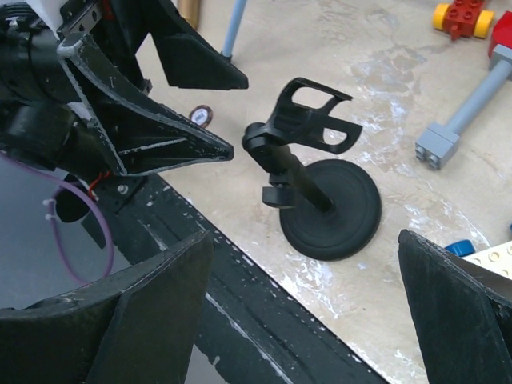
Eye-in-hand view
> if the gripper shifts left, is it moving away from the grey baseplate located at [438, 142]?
yes
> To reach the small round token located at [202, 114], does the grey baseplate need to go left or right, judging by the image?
left
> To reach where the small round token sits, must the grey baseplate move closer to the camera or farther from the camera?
farther
